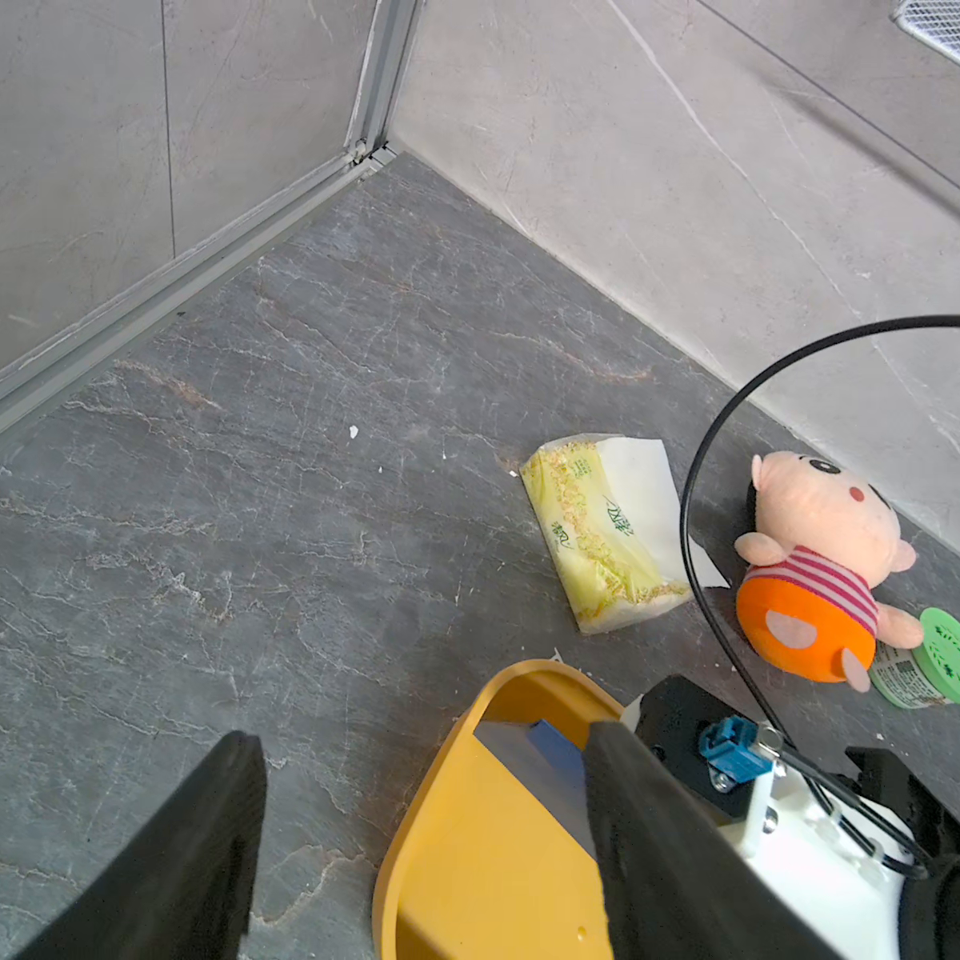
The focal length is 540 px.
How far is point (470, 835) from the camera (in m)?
0.294
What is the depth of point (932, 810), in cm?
19.4
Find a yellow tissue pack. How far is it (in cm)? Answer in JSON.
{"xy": [599, 485], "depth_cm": 38.8}
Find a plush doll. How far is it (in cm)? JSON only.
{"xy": [823, 548], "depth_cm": 40.4}
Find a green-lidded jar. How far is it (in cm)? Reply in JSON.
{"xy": [930, 674], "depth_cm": 41.2}
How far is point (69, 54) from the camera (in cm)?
30.0
